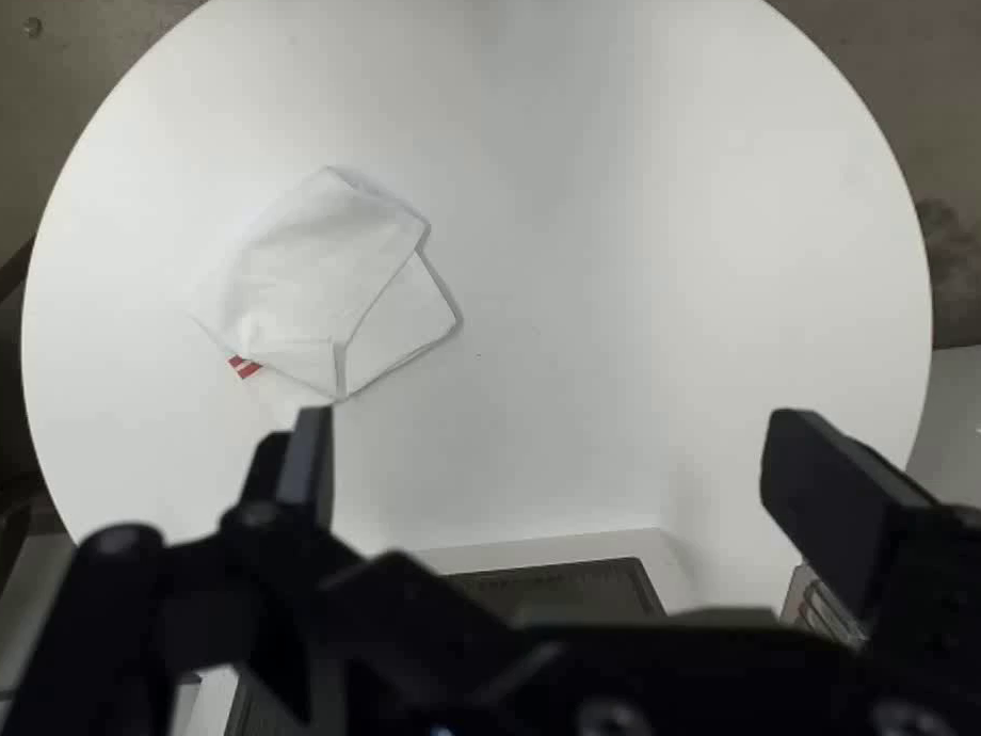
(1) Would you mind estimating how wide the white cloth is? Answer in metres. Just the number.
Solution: 0.225
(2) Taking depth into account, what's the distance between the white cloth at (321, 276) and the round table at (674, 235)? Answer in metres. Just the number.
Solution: 0.309
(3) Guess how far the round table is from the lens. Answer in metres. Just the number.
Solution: 0.678
